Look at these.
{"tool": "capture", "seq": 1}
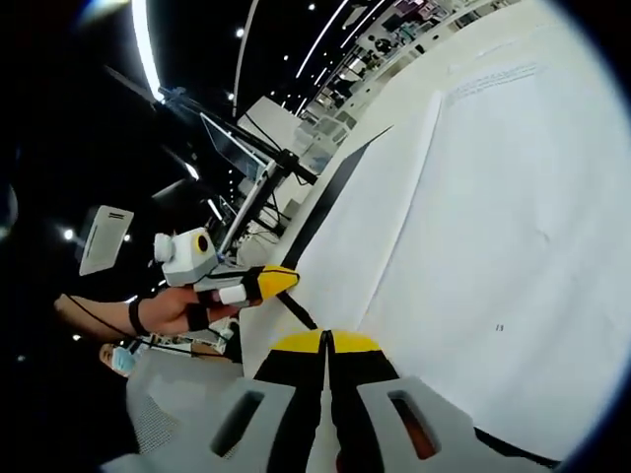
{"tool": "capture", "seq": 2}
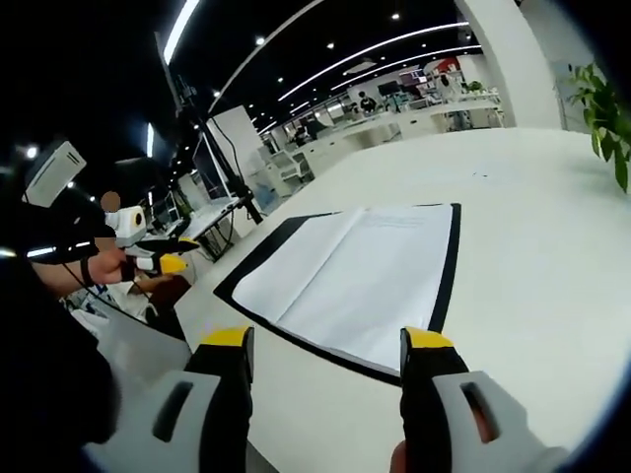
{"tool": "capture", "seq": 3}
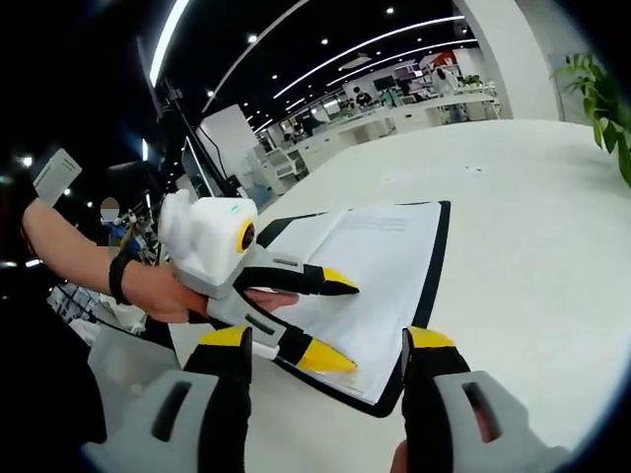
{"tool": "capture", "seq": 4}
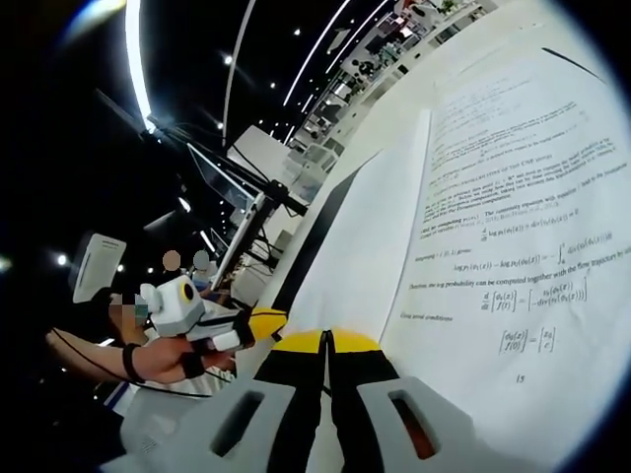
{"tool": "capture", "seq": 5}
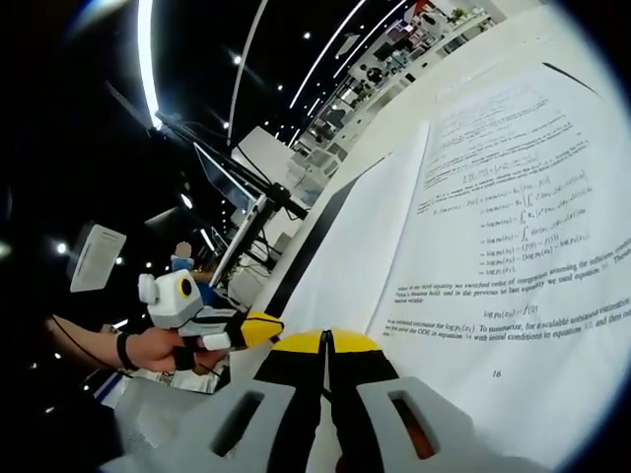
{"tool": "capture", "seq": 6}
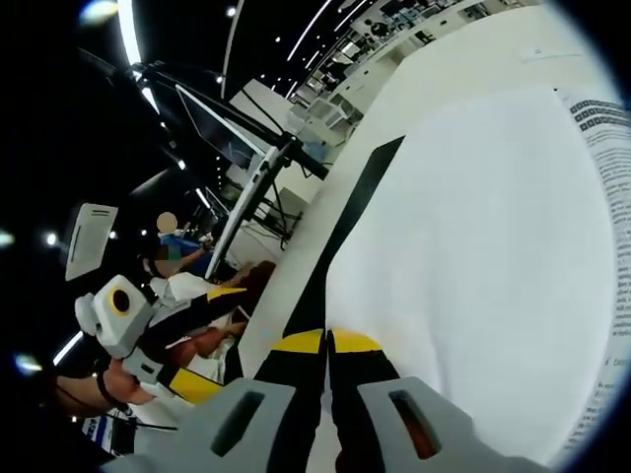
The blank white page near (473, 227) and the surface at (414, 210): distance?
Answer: Approximately 6.3 cm.
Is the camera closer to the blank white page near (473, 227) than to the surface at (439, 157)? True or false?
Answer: True.
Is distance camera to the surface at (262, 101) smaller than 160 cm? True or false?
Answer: False.
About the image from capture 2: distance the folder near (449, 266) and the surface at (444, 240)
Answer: roughly 5.0 cm
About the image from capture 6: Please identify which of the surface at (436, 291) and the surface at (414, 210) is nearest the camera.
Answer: That would be the surface at (436, 291).
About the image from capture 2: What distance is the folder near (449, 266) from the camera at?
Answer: Looks like 23.0 cm.
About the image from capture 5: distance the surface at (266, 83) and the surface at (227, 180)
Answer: Estimated: 438.2 cm.
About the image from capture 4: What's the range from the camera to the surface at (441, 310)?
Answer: Somewhere near 7.7 cm.
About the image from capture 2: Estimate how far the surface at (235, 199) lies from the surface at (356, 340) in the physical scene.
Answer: The distance is about 57.1 cm.
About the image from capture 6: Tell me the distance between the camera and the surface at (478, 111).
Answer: It's 14.4 cm away.
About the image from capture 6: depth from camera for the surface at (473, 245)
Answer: Roughly 10.6 cm from the viewpoint.
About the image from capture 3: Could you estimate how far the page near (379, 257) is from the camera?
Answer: About 26.7 cm from the camera.
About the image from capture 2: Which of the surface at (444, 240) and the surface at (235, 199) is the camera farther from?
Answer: I think the surface at (235, 199).
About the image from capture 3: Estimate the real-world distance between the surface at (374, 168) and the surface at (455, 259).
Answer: Roughly 46.4 cm in a straight line.
